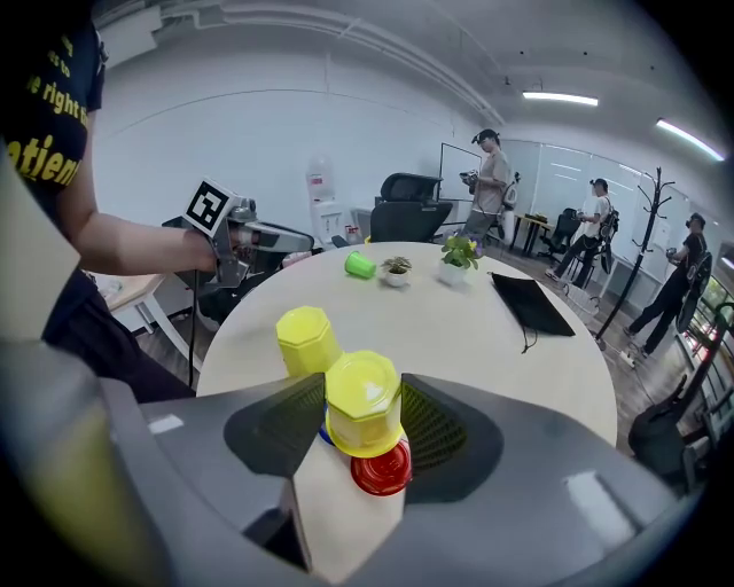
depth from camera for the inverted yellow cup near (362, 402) 0.08m
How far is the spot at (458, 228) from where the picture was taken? 3.29m
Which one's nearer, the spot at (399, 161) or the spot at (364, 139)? the spot at (364, 139)
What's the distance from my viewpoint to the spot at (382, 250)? 0.72m
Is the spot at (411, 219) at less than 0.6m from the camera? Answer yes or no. no
